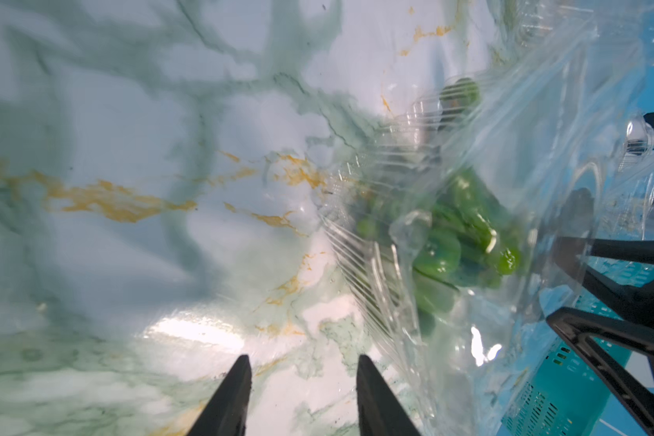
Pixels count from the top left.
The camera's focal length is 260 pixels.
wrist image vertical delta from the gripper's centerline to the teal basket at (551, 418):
Down 0.274 meters
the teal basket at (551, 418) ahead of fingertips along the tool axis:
0.129 meters
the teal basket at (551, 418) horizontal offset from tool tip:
Right 0.321 meters
